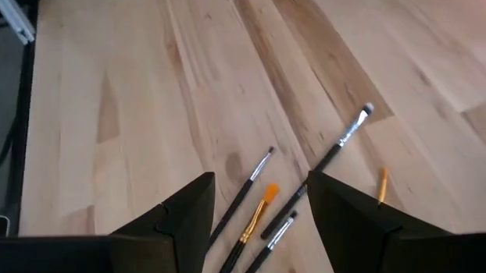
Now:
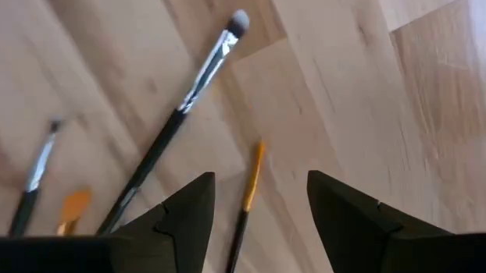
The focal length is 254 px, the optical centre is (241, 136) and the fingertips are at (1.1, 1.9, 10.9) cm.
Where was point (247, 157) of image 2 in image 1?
[376, 177]
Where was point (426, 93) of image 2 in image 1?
out of view
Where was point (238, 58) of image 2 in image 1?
[368, 124]
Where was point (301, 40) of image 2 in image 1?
[403, 116]
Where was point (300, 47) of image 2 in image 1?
[403, 120]
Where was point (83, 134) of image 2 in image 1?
[283, 157]
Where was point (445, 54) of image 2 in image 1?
out of view
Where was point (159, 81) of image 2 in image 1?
[325, 134]
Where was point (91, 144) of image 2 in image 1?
[285, 162]
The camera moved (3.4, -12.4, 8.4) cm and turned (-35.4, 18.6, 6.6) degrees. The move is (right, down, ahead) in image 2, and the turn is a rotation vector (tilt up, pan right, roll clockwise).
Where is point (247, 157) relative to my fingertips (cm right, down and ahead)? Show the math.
Same point in image 1: (376, 177)
Lens distortion: small
Without the rotation = (376, 177) rotated by (35.4, -18.6, -6.6) degrees = (284, 3)
Parallax in y = 3 − 157 = -154 px
Pixels from centre = 3 − 136 = -133 px
Depth = (focal length × move down − pixels from centre × move ahead) / parallax = (254 × (-12.4) − (-133) × 8.4) / (-154) = (-3149.6 − (-1117.2)) / (-154) = -2032.4 / (-154) = 13.2 cm
Right of the camera = (x − centre x) × depth / focal length = (247 − 241) × 13.2 / 254 = 0.3 cm
Down from the camera = (y − centre y) × depth / focal length = (157 − 136) × 13.2 / 254 = 1.1 cm
Offset = (right, down, depth) − fingertips = (0.3, 1.1, 13.2) − (1.1, 1.9, 10.9) = (-0.8, -0.8, 2.3) cm
Would closing now pinch that exact spot? no
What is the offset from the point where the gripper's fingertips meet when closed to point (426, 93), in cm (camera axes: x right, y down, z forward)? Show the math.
Same point in image 1: out of view, so can't triangulate
Estimated depth ≈ 12.9 cm
Right of the camera = (x − centre x) × depth / focal length = (426 − 241) × 12.9 / 254 = 9.4 cm
Down from the camera = (y − centre y) × depth / focal length = (93 − 136) × 12.9 / 254 = -2.2 cm
Offset = (right, down, depth) − fingertips = (9.4, -2.2, 12.9) − (1.1, 1.9, 10.9) = (8.3, -4.1, 2.0) cm
Would closing now pinch that exact spot? no
